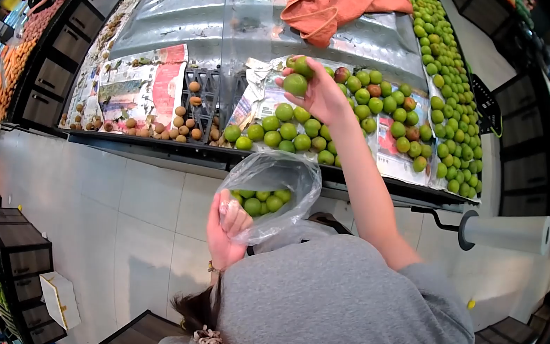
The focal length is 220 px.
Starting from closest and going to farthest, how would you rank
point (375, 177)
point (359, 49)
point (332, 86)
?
point (332, 86) → point (375, 177) → point (359, 49)

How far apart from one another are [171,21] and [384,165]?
0.685 m

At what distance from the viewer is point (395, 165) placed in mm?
452

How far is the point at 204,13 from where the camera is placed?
44.8 cm

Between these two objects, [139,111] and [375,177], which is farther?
[139,111]

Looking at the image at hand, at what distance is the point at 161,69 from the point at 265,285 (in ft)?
1.934

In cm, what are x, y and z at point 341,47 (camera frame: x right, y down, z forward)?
(16.7, -30.2, 44.4)

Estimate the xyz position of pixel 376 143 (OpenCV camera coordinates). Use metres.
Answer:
(0.235, -0.065, 0.459)

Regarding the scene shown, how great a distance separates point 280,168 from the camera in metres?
0.472

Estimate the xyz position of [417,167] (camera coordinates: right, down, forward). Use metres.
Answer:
(0.344, -0.012, 0.437)

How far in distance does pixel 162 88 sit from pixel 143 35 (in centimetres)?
22.0

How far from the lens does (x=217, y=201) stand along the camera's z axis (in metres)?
0.312

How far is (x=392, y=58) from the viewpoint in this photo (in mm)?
440

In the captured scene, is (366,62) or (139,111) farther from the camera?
(139,111)

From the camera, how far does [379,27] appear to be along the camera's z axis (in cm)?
41.2

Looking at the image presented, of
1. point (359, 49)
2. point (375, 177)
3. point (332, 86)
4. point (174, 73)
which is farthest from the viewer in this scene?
point (174, 73)

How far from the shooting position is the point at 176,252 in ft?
4.698

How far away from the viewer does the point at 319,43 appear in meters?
0.427

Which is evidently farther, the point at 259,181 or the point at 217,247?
the point at 259,181

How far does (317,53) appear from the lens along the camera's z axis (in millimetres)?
469

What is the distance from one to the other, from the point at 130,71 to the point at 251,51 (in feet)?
1.269

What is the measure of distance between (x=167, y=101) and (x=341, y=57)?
0.462 meters

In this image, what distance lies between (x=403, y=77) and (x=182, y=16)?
0.626 m
